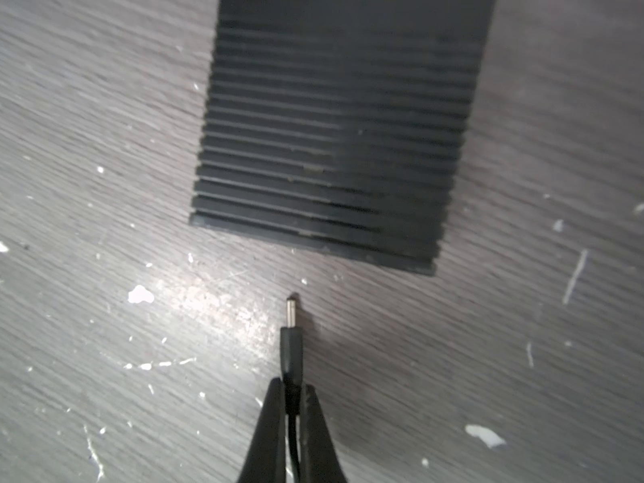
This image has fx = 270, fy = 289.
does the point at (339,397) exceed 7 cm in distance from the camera Yes
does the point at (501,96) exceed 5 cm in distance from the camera Yes
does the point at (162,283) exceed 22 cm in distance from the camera No
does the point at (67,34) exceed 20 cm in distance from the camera No
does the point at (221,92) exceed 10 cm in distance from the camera No
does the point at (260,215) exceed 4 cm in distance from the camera Yes
